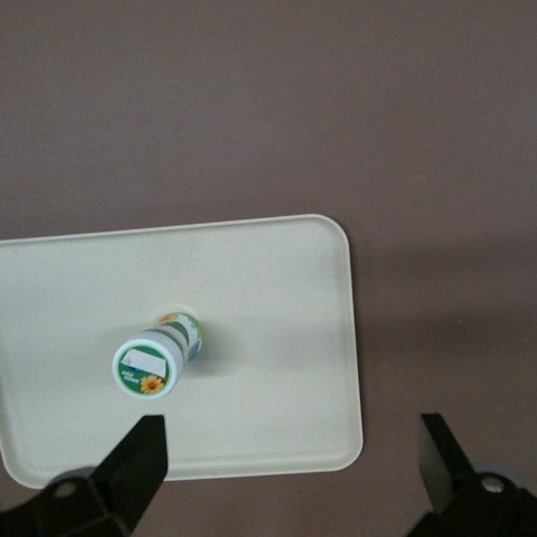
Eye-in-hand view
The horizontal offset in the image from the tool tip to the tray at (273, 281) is 0.039 meters to the left.
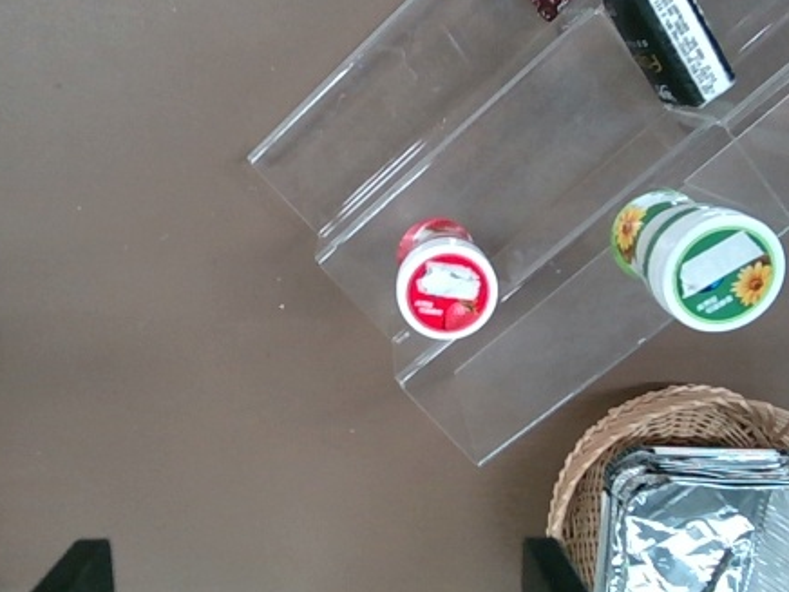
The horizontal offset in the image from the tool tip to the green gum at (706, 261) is 0.161 meters to the right.
